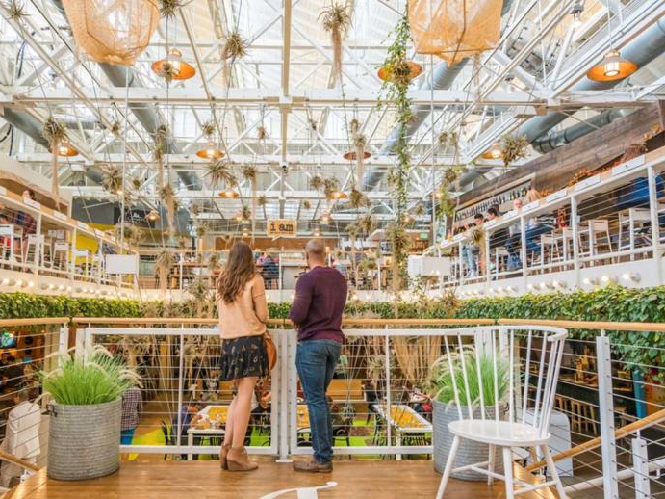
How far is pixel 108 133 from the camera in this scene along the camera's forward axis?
14.3 meters

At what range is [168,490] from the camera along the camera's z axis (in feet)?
8.88

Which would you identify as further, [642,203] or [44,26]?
[44,26]

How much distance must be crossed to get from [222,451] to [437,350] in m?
5.12

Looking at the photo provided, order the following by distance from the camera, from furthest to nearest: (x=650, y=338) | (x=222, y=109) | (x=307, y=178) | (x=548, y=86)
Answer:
(x=307, y=178) → (x=222, y=109) → (x=548, y=86) → (x=650, y=338)

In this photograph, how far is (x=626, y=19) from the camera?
26.1 ft

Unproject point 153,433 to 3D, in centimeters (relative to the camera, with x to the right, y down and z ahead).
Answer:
(-328, 336, 926)

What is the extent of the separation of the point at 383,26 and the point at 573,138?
5071 millimetres

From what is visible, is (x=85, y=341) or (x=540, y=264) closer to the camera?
(x=85, y=341)

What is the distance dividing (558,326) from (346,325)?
127cm

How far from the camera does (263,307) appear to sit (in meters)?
3.04

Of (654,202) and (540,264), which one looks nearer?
(654,202)

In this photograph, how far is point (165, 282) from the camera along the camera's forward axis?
29.3ft

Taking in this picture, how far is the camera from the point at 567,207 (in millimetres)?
9497

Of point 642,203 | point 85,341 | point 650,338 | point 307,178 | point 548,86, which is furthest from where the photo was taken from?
point 307,178

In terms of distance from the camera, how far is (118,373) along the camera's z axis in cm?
314

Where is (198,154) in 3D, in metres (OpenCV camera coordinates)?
(-2.82, -1.98, 10.70)

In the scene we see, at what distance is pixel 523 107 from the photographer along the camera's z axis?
10.8m

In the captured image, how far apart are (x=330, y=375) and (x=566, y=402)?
7438 millimetres

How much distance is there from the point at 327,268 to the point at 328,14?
19.3 feet

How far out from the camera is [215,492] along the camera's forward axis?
2706mm

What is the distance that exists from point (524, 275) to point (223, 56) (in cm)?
525

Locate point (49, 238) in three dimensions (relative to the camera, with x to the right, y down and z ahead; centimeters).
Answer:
(-522, -20, 919)
